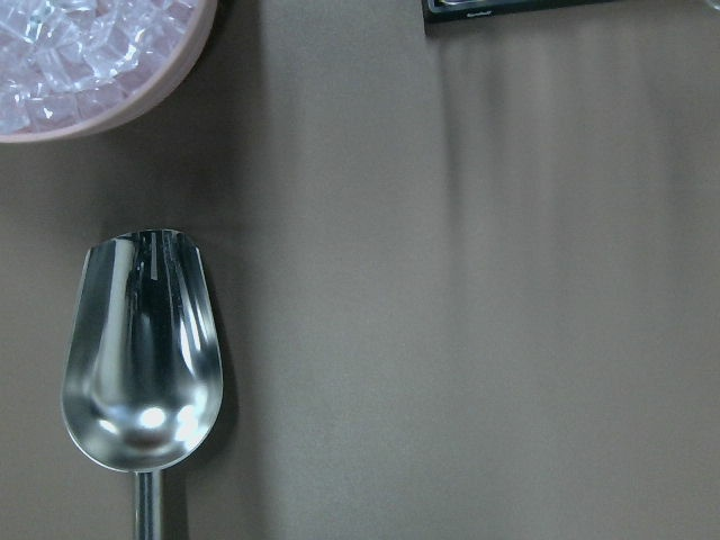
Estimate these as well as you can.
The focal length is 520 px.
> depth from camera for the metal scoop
~31.1 centimeters
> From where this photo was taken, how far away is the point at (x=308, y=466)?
~36.0 centimeters
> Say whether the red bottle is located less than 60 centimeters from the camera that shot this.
red bottle not found
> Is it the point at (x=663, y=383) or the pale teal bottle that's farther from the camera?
no pale teal bottle in this image
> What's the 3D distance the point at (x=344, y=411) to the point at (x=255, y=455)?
~6.8 centimeters
